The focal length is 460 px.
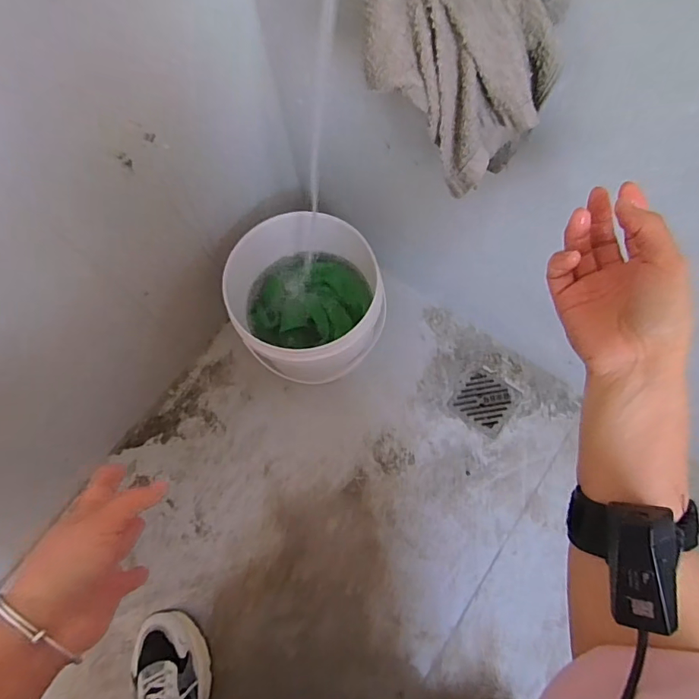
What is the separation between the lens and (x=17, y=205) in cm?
44.5

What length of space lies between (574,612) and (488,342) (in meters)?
0.539

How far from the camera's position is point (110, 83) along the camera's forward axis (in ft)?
1.487

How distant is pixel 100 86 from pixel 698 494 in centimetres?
94.4

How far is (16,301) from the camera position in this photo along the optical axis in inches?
19.33

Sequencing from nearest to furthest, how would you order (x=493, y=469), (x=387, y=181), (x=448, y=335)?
(x=387, y=181), (x=493, y=469), (x=448, y=335)

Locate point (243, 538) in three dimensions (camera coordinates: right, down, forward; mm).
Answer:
(-159, 294, 696)

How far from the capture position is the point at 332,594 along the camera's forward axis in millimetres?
661

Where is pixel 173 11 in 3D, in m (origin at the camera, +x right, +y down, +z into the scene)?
(-0.160, -0.312, 0.457)

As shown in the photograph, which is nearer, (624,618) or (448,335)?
(624,618)

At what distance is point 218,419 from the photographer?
30.04 inches

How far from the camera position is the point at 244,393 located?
30.63 inches

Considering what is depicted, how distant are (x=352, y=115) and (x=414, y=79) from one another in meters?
0.219

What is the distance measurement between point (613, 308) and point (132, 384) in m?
0.656

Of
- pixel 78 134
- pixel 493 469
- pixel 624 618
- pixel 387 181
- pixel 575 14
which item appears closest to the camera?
pixel 624 618

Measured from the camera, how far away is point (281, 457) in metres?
0.735

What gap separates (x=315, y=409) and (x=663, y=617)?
575mm

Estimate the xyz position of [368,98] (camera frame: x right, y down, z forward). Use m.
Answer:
(0.025, -0.278, 0.529)

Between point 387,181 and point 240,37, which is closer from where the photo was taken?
point 240,37

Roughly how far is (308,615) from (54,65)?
2.297 feet

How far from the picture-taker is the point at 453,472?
0.707m

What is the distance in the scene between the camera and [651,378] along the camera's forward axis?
26.5 cm

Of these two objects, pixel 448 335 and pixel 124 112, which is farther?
pixel 448 335
